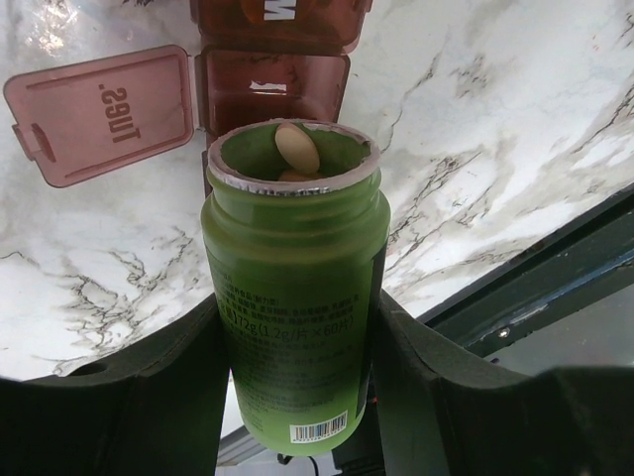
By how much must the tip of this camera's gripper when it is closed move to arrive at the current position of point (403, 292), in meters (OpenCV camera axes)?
(0.063, 0.014, 0.111)

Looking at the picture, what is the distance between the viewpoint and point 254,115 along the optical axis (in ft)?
0.402

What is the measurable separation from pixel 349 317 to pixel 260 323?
0.075ft

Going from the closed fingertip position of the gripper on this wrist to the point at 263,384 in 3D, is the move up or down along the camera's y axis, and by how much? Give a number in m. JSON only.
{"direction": "down", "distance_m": 0.022}

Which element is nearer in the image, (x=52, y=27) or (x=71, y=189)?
(x=52, y=27)

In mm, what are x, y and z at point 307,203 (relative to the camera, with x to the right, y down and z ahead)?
(-3, -8, 81)

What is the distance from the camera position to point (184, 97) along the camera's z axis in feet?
0.321

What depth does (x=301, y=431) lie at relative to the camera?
122mm

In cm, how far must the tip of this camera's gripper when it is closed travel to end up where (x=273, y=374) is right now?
4.5

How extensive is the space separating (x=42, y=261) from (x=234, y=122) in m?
0.114

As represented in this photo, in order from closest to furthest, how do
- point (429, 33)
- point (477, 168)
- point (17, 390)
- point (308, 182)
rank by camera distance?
point (17, 390) < point (308, 182) < point (429, 33) < point (477, 168)

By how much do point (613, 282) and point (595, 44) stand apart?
25.6 centimetres

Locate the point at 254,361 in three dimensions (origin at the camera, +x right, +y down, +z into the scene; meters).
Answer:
(-0.018, 0.033, 0.108)

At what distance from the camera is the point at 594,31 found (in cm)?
13.4

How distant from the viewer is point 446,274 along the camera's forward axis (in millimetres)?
253

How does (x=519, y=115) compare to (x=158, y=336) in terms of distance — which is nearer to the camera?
(x=158, y=336)

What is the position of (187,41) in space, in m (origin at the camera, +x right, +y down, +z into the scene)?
(-0.038, -0.057, 0.109)

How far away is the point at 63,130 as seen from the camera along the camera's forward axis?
82 mm

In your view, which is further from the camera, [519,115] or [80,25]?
[519,115]

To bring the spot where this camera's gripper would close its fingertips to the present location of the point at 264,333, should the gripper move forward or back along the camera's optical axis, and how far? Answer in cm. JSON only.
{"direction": "back", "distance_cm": 5.0}

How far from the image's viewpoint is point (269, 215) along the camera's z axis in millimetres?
83

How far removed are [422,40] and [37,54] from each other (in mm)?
112

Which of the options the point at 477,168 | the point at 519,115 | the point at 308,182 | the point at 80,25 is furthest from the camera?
the point at 477,168

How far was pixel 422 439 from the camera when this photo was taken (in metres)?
0.062

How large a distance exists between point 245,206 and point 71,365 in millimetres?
233

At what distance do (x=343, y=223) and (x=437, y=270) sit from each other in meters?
0.175

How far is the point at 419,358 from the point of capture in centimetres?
7.8
